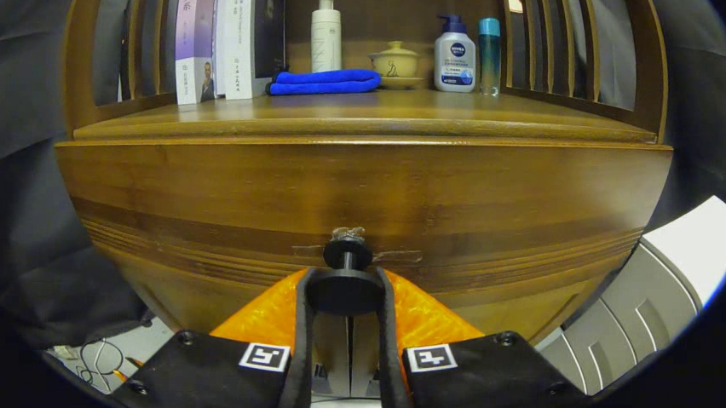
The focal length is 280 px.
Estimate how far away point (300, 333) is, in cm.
7.8
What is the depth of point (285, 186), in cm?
14.5
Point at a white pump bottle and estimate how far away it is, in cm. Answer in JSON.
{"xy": [325, 17], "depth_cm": 33.8}
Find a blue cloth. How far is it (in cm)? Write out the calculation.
Location: (343, 81)
Edge pixels: (271, 83), (380, 80)
Apparent size = √((380 − 271)² + (83 − 80)²) = 109 px
Physical size ≈ 13.2 cm
Depth = focal length × physical size ÷ apparent size = 280 × 13.2 ÷ 109 = 33.9 cm
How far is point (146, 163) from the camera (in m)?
0.146
